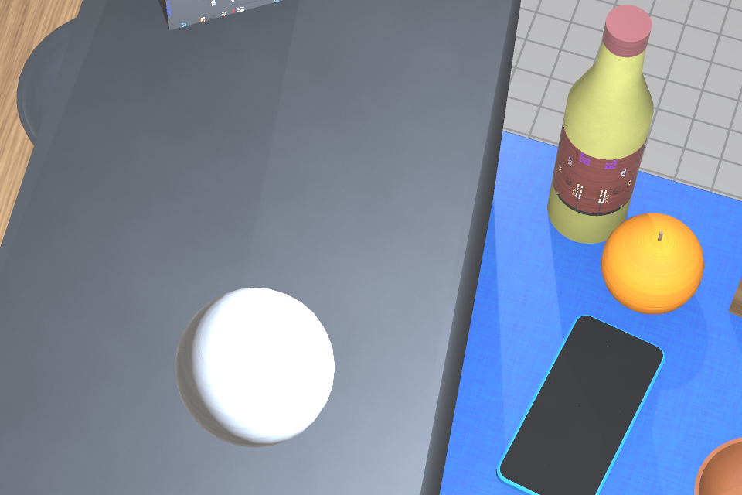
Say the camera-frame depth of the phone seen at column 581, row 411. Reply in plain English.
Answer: Roughly 1.31m from the viewpoint.
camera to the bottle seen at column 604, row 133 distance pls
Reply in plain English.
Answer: I'd estimate 1.27m.
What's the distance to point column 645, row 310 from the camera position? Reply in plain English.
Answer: Approximately 1.33m.
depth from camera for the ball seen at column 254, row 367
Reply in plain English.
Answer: It's 0.80m away.
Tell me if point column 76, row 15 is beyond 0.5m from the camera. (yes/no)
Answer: Yes.
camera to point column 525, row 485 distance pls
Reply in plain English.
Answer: Maybe 1.28m.
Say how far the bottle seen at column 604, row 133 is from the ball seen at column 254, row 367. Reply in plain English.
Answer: Close to 0.53m.
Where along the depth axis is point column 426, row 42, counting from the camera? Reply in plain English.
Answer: About 0.97m from the camera.
